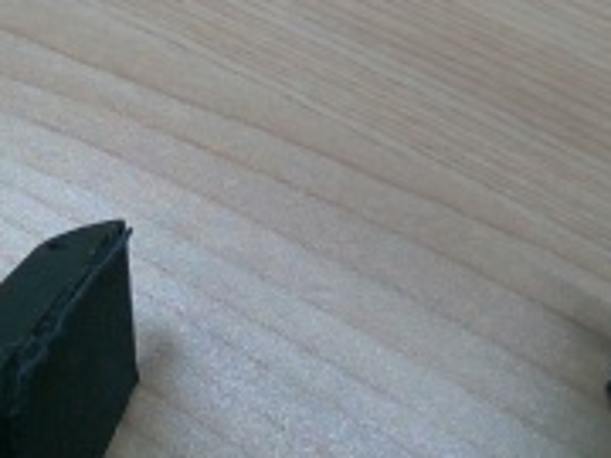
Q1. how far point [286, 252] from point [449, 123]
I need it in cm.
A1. 4 centimeters.

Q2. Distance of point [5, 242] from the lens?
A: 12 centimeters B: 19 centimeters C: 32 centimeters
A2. A

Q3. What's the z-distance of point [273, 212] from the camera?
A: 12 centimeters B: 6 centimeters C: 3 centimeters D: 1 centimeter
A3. A

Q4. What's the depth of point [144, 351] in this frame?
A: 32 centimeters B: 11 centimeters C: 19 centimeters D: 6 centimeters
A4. B

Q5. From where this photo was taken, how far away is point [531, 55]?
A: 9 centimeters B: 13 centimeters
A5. B

